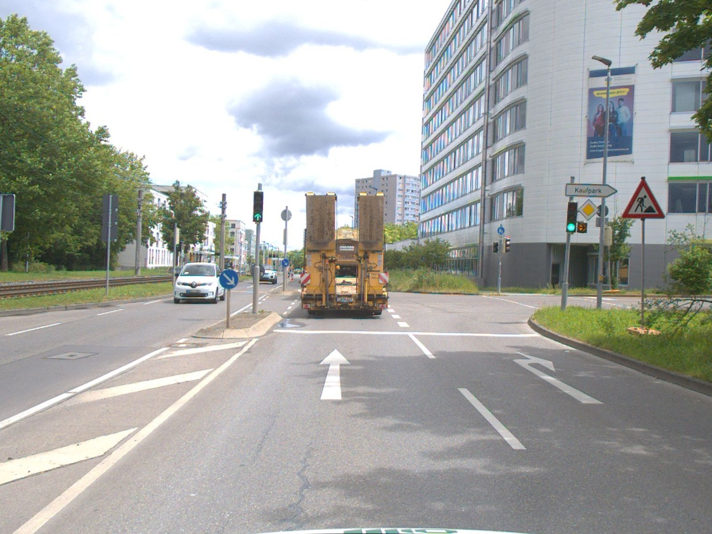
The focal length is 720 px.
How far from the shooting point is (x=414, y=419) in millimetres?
7239

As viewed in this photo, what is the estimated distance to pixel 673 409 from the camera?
7.95 m

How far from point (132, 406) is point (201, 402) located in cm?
74

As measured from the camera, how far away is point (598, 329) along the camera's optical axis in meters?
15.5

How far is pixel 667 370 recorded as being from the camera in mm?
10276

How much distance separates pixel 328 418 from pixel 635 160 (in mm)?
47793

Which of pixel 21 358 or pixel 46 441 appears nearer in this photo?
pixel 46 441

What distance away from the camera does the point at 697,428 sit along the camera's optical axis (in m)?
7.08

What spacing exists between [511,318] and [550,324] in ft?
13.1

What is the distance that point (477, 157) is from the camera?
6958 centimetres

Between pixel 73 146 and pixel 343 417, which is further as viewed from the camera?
pixel 73 146

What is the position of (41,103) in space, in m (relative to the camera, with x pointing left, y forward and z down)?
(21.56, 49.34, -10.71)

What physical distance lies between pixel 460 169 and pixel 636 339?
215ft

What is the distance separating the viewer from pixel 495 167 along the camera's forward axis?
62.2m

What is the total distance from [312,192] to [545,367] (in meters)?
10.6

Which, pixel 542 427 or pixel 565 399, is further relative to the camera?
pixel 565 399

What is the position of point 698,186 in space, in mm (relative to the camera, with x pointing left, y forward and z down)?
(-23100, 48130, -5167)

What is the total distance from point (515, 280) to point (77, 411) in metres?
51.5

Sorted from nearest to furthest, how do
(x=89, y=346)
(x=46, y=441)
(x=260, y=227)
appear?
1. (x=46, y=441)
2. (x=89, y=346)
3. (x=260, y=227)

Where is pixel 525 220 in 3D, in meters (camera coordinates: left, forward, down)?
(-13.18, 55.63, -3.48)

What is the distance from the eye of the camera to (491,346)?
46.0 feet

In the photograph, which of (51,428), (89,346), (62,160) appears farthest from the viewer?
(62,160)

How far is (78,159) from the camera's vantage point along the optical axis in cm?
5181
